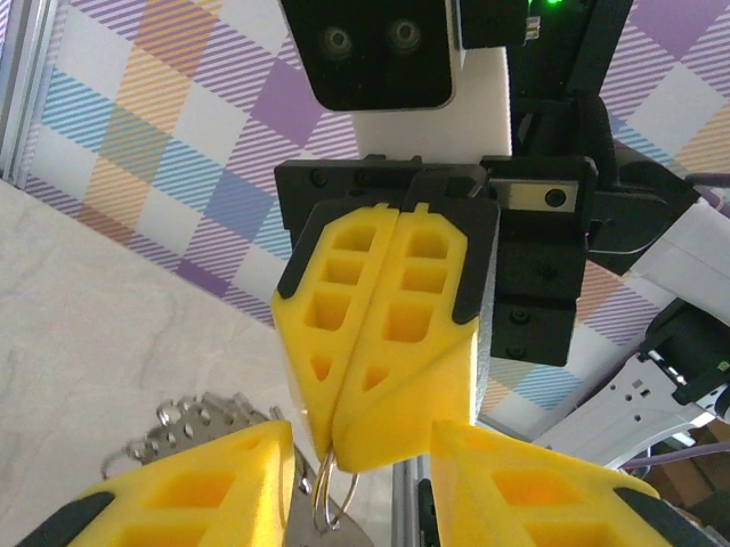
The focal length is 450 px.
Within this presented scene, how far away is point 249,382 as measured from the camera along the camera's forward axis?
0.589m

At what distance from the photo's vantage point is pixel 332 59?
4.65 inches

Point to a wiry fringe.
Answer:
[188, 417]

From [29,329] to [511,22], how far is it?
1.804ft

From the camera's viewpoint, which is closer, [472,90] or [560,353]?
[472,90]

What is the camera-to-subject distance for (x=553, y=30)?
0.568 ft

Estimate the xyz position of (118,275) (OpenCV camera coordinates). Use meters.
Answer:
(-0.328, 0.000, 0.608)

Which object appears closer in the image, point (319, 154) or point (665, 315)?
point (665, 315)

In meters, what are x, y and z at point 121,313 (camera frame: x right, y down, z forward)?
(-0.299, 0.049, 0.561)

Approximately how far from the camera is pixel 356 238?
0.122 metres

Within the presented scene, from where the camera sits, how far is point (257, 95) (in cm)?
61.7

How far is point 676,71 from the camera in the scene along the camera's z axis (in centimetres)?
56.2

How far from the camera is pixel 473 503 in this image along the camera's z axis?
0.062 metres

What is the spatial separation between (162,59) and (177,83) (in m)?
0.034

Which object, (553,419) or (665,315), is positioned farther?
(553,419)

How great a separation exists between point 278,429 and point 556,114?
18.7 centimetres

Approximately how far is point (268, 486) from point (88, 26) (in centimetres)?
72.7

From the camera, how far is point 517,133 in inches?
8.57
